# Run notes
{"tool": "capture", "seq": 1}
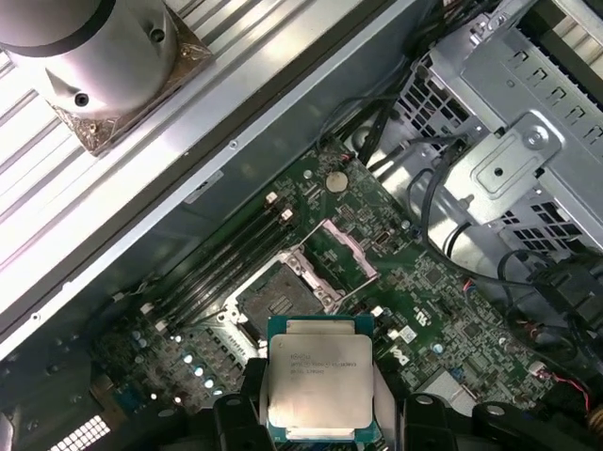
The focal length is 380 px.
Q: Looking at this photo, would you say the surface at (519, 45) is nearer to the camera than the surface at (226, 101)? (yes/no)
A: yes
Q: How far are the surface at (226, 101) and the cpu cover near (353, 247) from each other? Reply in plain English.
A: The surface at (226, 101) and the cpu cover near (353, 247) sit about 19.6 cm from each other.
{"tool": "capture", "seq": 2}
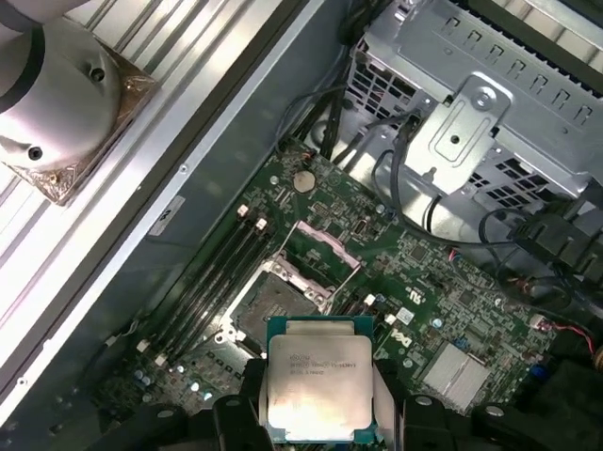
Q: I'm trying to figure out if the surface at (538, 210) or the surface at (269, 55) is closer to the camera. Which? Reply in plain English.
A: Between the surface at (538, 210) and the surface at (269, 55), the lens is nearest to the surface at (269, 55).
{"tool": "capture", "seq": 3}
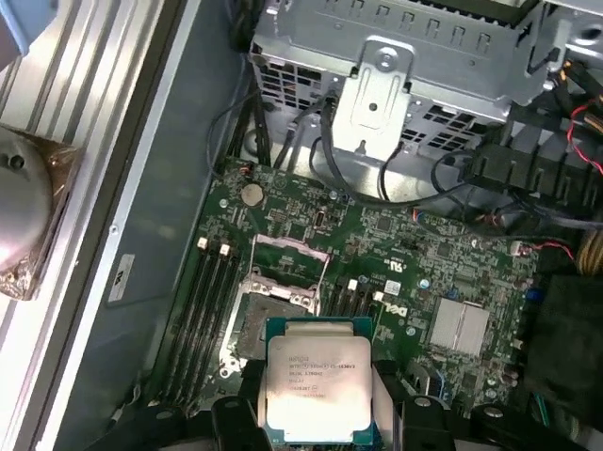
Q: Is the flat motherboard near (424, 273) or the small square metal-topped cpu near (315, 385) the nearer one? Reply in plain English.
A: Weighing the flat motherboard near (424, 273) against the small square metal-topped cpu near (315, 385) for camera distance, the nearer is the small square metal-topped cpu.
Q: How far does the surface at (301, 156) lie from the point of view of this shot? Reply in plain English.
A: Along the camera's viewing axis, the surface at (301, 156) is 36.1 cm out.
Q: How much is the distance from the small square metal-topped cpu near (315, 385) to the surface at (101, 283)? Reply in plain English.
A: The 3D distance between the small square metal-topped cpu near (315, 385) and the surface at (101, 283) comes to 12.1 cm.
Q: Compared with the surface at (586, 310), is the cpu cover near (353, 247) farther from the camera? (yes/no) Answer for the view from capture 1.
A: yes
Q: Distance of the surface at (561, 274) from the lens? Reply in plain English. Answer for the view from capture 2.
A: By my estimate, the surface at (561, 274) is 27.1 cm from the camera.
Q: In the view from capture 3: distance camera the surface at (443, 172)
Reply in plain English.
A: The distance between the lens and the surface at (443, 172) is 35.6 cm.
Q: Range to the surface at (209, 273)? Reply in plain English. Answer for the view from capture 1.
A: The z-distance from the camera to the surface at (209, 273) is 34.0 cm.
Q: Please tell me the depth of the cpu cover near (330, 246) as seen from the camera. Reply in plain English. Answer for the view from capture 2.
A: The depth of the cpu cover near (330, 246) is 34.0 cm.
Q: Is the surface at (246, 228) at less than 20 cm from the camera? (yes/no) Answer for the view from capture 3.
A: no
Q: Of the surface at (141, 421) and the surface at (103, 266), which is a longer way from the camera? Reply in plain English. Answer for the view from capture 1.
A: Comparing how far the surface at (141, 421) and the surface at (103, 266) are from the camera, the farther is the surface at (103, 266).
